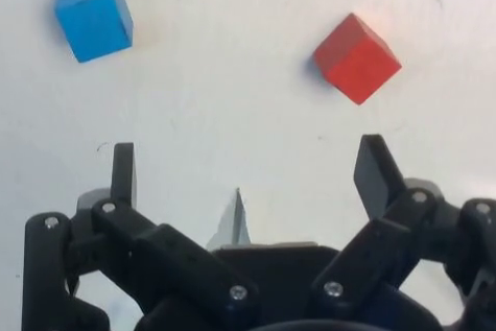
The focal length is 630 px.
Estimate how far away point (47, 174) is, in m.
0.678
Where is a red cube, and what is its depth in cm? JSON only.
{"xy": [356, 57], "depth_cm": 54.7}
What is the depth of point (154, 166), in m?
0.674
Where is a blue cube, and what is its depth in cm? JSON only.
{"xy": [95, 20], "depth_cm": 51.5}
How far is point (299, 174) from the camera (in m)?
0.687
